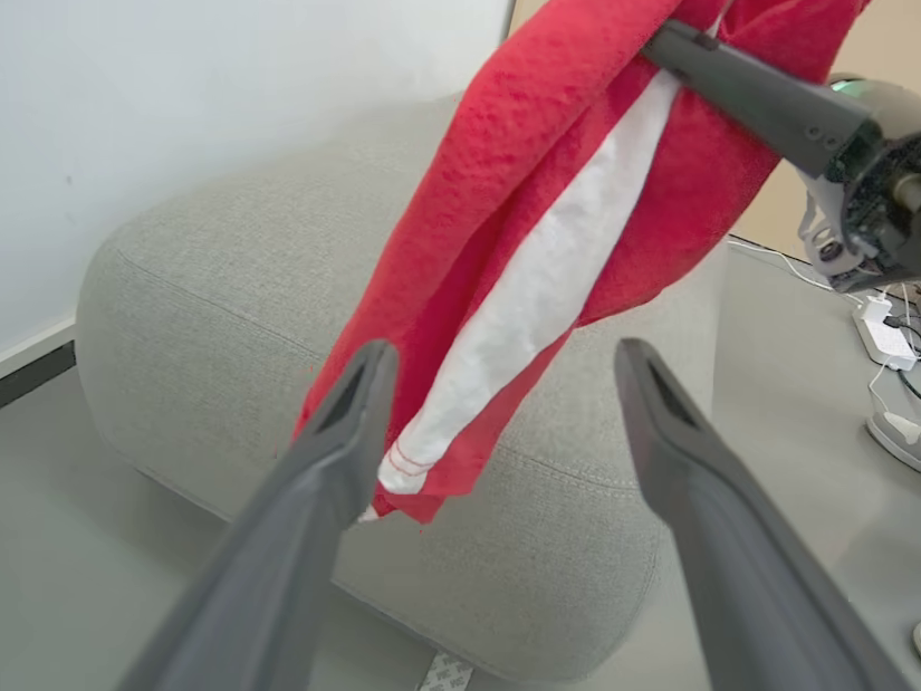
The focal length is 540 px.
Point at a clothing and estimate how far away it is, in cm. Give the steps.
Position in the image: (593, 181)
Edges: (471, 83), (671, 282)
Size in pixels = sqrt((671 - 471)^2 + (282 - 83)^2) = 282 px
True size: about 10.3 cm
Depth = focal length * true size / size in pixels = 540 * 10.3 / 282 = 19.7 cm
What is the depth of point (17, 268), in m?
0.610
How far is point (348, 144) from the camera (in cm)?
61.5
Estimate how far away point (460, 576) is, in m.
0.402
